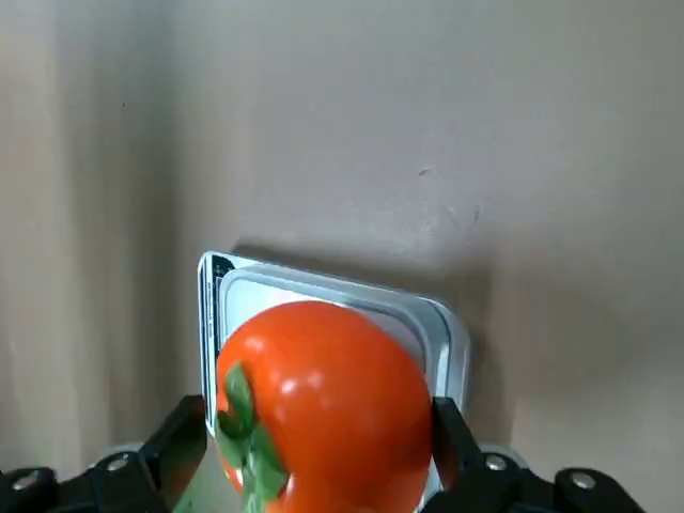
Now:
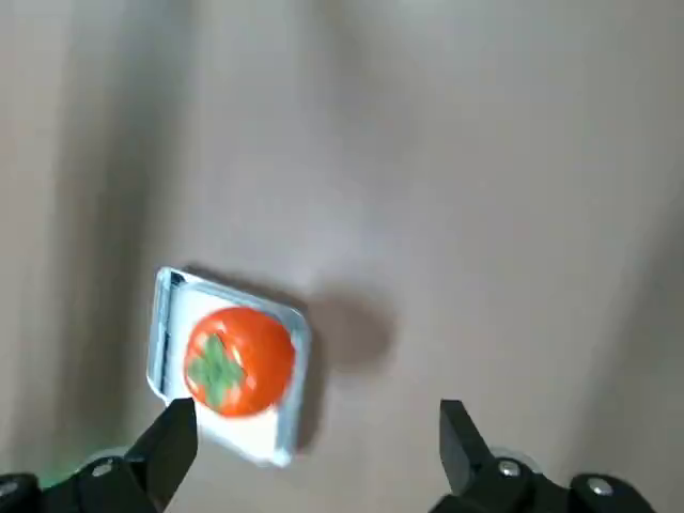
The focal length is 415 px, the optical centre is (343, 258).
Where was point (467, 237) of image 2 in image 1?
out of view
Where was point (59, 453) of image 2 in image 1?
out of view
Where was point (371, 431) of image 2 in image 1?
out of view
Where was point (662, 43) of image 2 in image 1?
out of view
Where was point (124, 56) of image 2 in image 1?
out of view
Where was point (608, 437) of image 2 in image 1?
out of view
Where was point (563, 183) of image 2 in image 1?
out of view
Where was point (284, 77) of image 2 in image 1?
out of view
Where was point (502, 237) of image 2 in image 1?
out of view
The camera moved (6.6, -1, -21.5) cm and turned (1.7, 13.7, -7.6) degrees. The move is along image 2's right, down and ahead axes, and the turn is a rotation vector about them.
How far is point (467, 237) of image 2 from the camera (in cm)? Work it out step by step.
Match in image 1: out of view, so can't triangulate
Depth by eye ≈ 33.4 cm
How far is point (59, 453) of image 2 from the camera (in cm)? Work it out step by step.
Match in image 1: out of view, so can't triangulate
Depth by eye ≈ 59.4 cm
